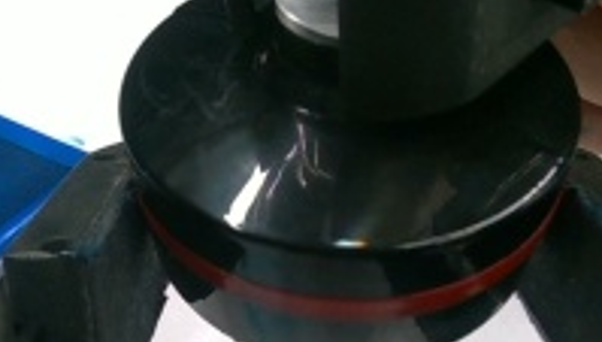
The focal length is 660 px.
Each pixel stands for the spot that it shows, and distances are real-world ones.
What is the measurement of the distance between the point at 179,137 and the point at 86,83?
235 mm

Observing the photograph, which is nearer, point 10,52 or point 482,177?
point 482,177

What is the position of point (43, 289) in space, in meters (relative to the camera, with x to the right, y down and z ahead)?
(-0.027, 0.012, 0.068)

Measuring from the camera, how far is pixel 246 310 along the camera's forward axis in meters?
0.072

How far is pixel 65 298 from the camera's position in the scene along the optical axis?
0.223 feet

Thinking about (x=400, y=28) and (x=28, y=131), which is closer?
(x=400, y=28)

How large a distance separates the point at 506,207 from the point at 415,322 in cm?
1.6

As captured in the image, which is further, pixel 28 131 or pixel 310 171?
pixel 28 131

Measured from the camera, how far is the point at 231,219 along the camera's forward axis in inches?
2.59

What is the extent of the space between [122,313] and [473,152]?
0.044 meters

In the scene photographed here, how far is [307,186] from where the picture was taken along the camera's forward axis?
0.067 meters

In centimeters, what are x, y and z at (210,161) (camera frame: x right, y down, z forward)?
(-1.0, -0.1, 7.1)

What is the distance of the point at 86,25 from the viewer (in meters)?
0.331

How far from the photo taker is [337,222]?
64 millimetres

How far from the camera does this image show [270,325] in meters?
0.072

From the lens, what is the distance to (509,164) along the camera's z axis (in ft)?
0.228
